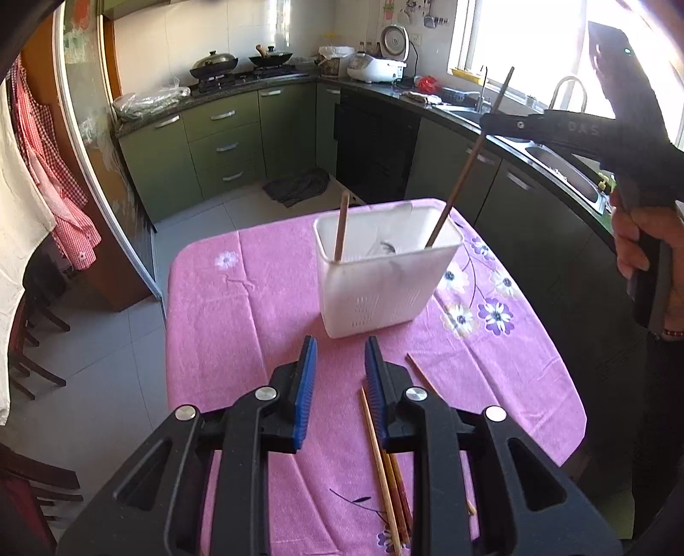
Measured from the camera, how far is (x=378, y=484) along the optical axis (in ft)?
0.75

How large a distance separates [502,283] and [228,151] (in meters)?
1.62

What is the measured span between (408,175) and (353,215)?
1051 mm

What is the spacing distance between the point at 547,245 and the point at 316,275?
0.81m

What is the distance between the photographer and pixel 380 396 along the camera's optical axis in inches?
3.22

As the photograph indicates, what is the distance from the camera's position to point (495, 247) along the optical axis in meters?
0.91

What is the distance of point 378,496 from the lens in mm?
219

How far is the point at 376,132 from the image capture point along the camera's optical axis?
1173 mm

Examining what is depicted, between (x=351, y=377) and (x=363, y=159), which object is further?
(x=363, y=159)

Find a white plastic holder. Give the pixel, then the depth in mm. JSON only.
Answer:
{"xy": [384, 278], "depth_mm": 249}

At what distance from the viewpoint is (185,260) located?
1.361ft

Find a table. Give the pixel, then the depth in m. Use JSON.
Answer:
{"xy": [264, 325], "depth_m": 0.349}

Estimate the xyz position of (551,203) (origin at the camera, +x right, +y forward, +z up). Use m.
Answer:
(0.683, 0.618, 0.247)

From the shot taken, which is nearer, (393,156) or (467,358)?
(467,358)

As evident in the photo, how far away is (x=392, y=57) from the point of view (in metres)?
1.14

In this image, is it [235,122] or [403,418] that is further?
[235,122]

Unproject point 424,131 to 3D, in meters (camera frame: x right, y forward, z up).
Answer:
(0.356, 0.939, 0.625)

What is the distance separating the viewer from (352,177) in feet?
5.14

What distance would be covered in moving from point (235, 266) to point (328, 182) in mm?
1580
